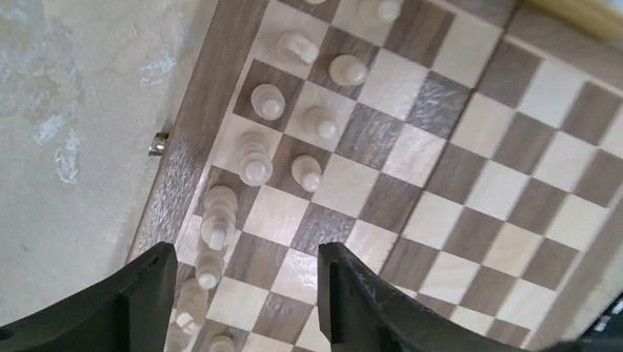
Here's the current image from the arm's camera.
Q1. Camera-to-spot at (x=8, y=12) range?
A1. 23 cm.

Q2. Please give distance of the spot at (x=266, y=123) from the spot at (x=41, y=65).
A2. 13 cm.

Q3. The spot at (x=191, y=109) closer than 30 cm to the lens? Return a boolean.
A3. True

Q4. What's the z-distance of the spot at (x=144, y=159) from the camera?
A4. 26 cm.

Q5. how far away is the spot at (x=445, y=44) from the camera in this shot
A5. 25 cm.

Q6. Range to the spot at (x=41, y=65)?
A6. 24 cm.

